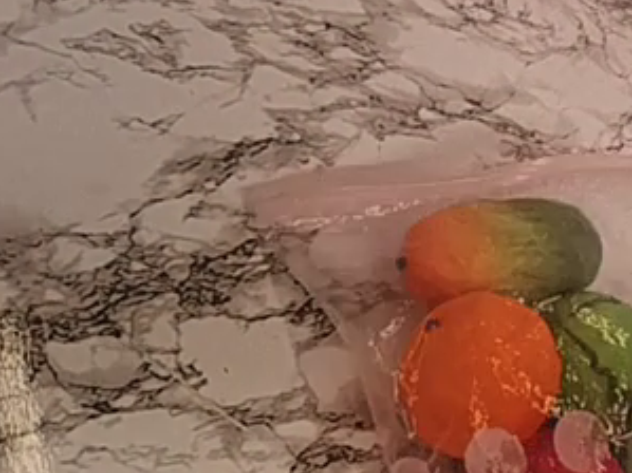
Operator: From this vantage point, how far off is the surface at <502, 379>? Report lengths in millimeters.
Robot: 278 mm
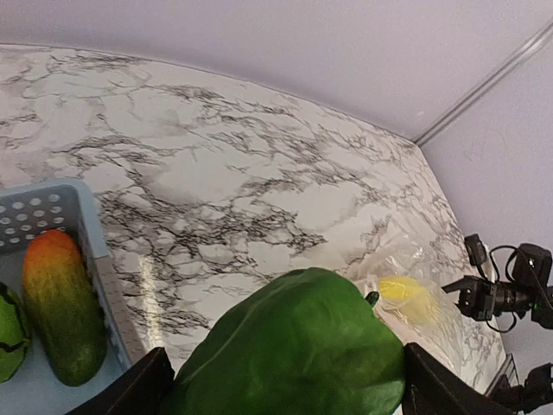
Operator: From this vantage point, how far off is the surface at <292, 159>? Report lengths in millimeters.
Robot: 451 mm
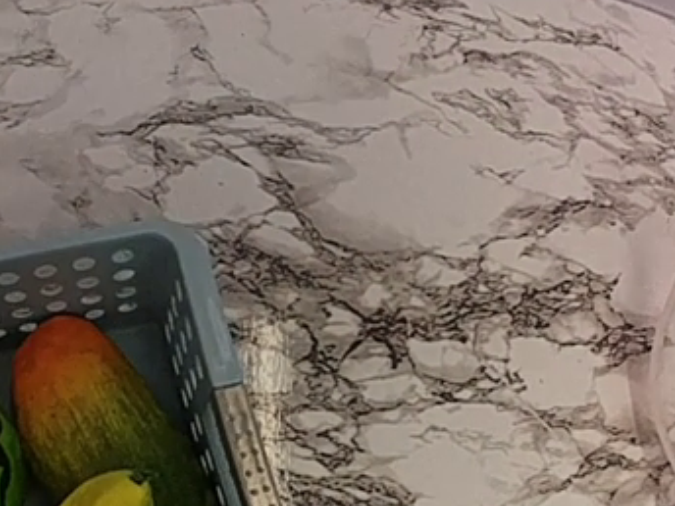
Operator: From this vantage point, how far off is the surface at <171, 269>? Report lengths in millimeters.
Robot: 240 mm
